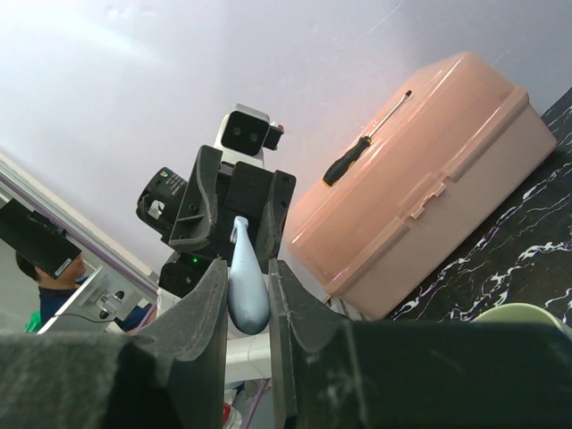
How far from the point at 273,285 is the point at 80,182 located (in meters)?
0.789

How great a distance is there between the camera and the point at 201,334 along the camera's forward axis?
77 millimetres

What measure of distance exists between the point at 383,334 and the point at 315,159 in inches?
30.34

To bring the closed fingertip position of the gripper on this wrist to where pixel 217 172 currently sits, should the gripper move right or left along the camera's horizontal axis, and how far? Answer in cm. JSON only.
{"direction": "left", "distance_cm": 4.2}

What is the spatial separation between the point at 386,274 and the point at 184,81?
0.517 m

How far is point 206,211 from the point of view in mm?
305

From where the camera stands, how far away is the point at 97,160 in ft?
2.514

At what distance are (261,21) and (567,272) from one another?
2.047ft

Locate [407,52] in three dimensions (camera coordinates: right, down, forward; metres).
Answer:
(0.227, -0.306, 0.751)

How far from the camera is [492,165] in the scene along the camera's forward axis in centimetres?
60.3

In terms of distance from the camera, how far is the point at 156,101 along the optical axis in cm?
74.9

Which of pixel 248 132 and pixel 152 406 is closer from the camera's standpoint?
pixel 152 406

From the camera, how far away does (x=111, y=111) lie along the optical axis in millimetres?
747

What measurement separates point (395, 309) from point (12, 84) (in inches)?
32.89

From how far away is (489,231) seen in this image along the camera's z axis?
0.616 metres

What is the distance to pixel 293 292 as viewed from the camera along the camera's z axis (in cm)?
10.6

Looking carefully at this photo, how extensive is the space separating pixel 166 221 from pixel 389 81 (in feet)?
1.784

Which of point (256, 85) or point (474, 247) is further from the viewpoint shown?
point (256, 85)

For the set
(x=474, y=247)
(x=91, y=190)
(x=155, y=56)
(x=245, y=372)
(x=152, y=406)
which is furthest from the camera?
(x=91, y=190)

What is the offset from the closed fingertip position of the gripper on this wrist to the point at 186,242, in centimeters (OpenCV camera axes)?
(-6.3, 0.4, 16.5)

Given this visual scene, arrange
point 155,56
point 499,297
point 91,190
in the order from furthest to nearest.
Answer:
point 91,190 > point 155,56 > point 499,297

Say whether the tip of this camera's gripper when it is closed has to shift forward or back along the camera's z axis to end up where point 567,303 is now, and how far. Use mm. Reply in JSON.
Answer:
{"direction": "forward", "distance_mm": 287}

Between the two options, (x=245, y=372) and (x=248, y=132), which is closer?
(x=248, y=132)

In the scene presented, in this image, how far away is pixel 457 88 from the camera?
1.896 ft

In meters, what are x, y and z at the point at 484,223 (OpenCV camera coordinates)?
(0.313, 0.015, 0.637)

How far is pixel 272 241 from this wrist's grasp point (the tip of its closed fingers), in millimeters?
148

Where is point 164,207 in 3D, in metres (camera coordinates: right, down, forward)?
(-0.134, -0.007, 0.415)
